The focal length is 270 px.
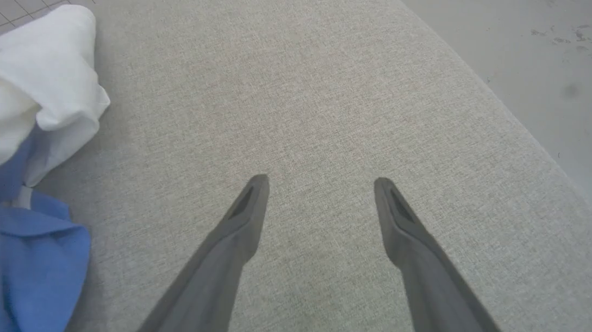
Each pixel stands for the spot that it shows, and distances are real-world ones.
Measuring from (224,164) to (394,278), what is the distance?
12.3 centimetres

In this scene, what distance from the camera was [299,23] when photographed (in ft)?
0.792

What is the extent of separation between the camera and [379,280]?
147 mm

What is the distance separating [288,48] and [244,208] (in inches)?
7.02

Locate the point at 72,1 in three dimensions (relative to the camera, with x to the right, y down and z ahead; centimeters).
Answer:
(-54.5, -40.1, 64.3)

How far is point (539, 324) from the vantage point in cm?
13.3

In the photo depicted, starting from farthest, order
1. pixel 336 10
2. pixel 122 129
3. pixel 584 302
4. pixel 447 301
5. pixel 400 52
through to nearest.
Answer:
1. pixel 336 10
2. pixel 400 52
3. pixel 122 129
4. pixel 584 302
5. pixel 447 301

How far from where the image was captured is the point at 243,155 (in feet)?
0.592

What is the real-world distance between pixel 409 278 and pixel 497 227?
0.125 m

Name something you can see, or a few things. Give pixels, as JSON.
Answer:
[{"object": "grey floor", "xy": [587, 29]}, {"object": "garment", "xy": [23, 100]}]

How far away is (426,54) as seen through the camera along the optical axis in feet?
0.738

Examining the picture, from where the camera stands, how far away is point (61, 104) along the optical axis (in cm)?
15.0

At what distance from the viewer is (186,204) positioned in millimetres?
167

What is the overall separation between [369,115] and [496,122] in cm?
9.8

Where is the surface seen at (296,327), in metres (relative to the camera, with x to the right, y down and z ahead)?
(0.000, 0.083, 0.138)

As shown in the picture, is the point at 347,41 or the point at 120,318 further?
the point at 347,41

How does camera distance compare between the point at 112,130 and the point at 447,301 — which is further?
the point at 112,130

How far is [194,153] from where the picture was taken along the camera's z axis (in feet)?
0.599
